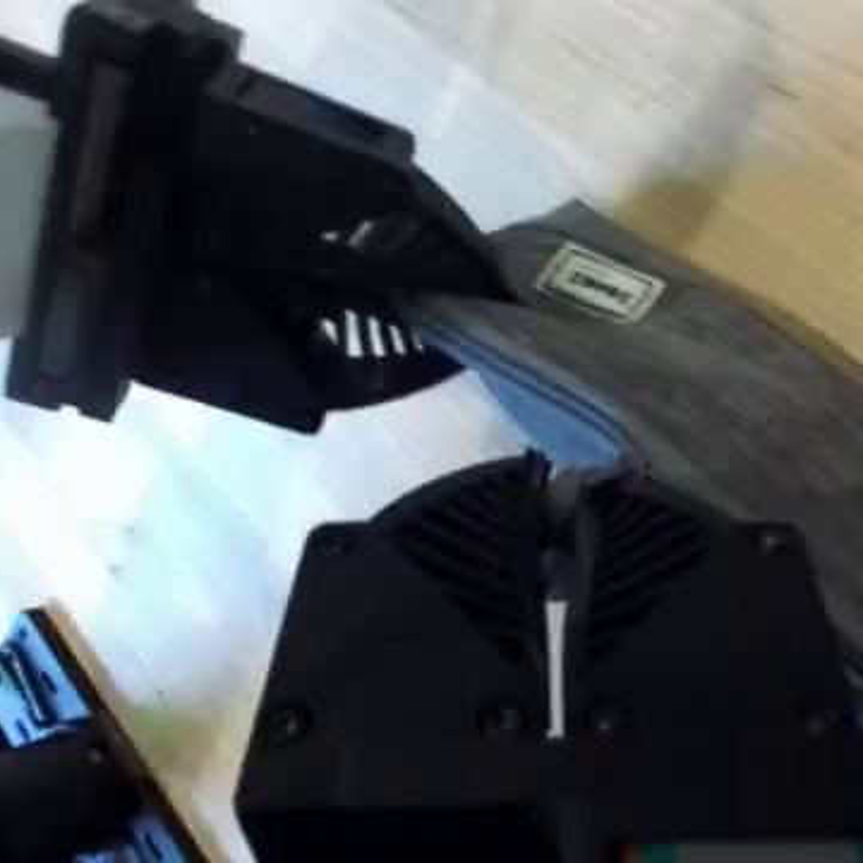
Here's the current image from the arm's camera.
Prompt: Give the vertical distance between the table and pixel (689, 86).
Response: 0.0 centimetres

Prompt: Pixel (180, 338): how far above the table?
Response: 14.1 centimetres

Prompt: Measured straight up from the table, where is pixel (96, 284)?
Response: 16.6 centimetres

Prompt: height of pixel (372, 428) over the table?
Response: 0.0 centimetres

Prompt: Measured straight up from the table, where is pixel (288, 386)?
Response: 11.7 centimetres

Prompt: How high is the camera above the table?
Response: 29.9 centimetres

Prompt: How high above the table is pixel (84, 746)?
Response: 2.0 centimetres

